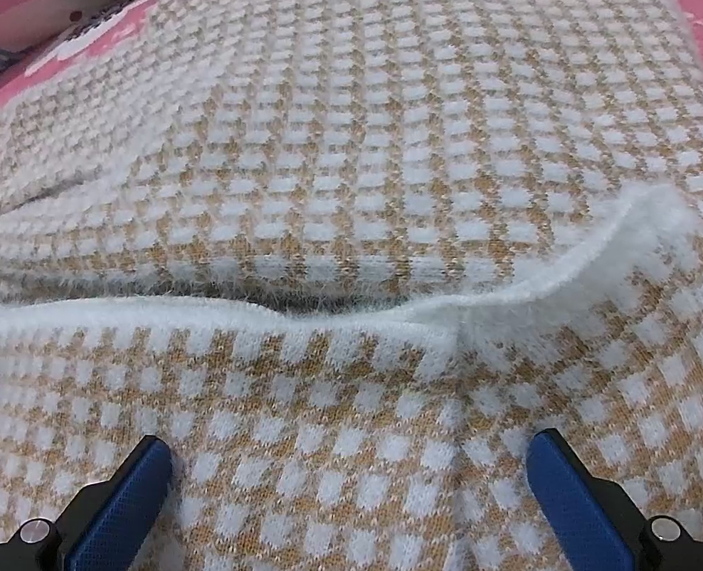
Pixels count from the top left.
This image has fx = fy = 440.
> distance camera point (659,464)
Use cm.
Around 8 centimetres.
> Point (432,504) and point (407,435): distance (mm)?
Around 18 millimetres.
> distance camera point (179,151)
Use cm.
Around 14 centimetres.
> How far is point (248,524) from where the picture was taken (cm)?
Around 9 centimetres.
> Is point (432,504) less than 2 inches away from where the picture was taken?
No.
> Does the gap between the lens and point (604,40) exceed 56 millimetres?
Yes.
